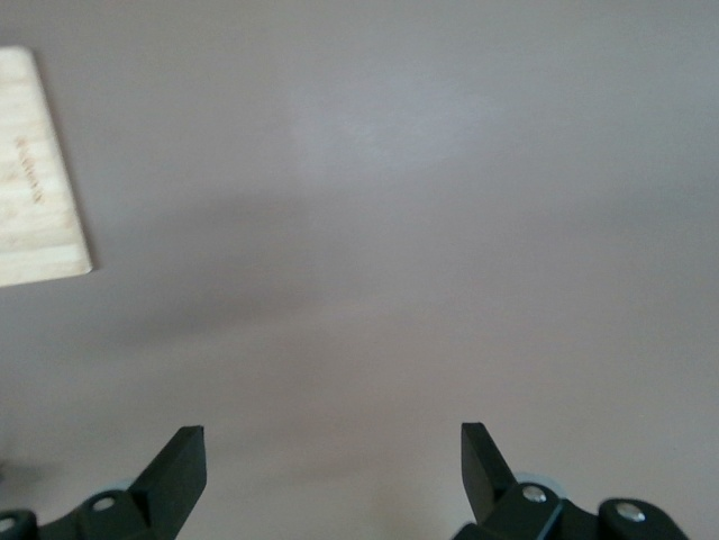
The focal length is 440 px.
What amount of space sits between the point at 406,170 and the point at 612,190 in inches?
10.74

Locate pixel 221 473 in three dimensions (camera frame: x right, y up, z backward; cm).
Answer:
(-19.0, -27.2, -58.4)

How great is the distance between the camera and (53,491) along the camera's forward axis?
22.17 inches

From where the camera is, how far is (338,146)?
0.505m

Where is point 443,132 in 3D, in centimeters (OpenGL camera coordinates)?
(9.6, 16.5, -51.5)

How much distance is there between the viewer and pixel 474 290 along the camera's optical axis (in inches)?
22.26

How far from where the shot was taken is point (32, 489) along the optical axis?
559mm

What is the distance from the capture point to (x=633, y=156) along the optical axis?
0.548m

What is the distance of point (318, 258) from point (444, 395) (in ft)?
0.843

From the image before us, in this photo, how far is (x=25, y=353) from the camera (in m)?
0.518

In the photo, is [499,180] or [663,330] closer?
[499,180]

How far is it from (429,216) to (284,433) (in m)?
0.344

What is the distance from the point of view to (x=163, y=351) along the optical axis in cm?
53.7

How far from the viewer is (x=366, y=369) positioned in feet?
1.882

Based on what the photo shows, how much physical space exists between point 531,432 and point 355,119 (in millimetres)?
496

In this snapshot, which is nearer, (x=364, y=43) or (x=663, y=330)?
(x=364, y=43)

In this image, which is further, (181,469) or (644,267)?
(644,267)

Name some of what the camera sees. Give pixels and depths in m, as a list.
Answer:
- board (35, 179): 0.464 m
